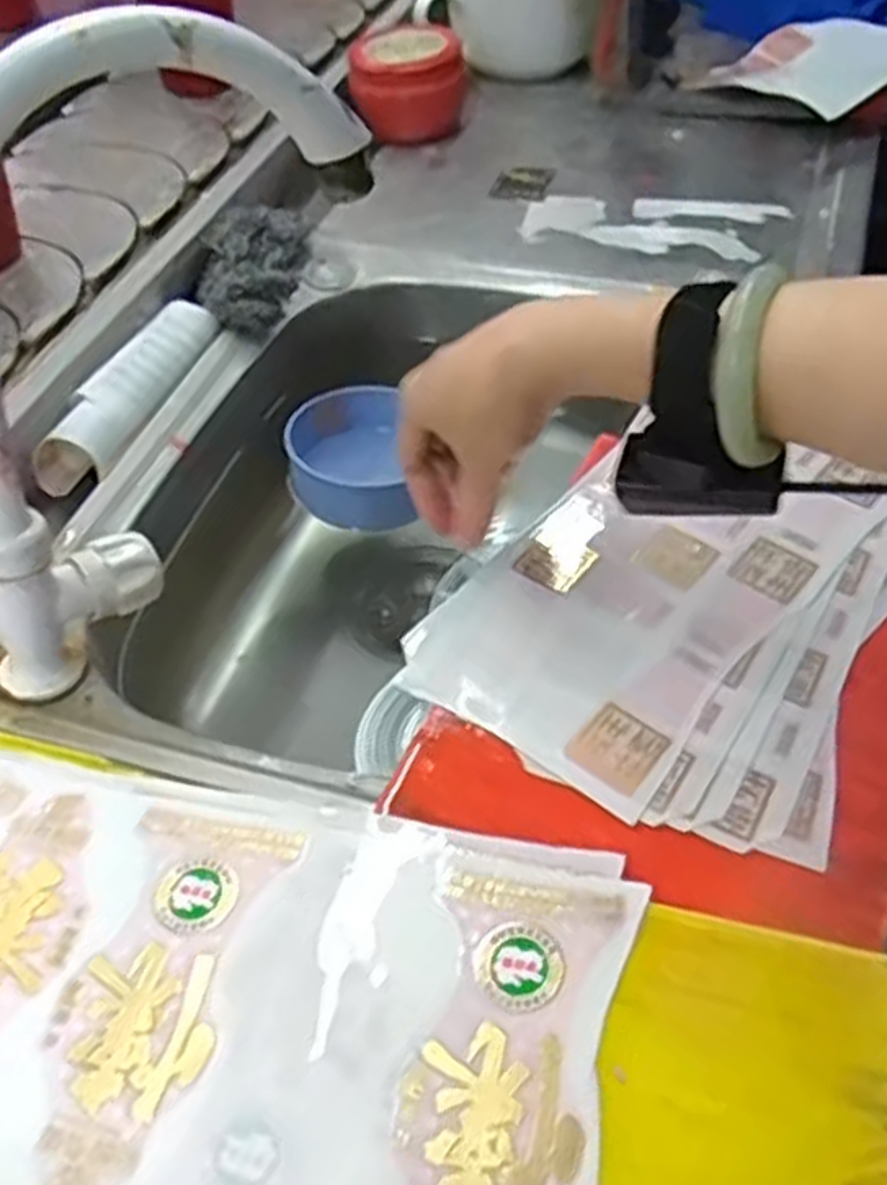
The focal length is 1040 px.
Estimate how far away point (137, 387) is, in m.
0.665
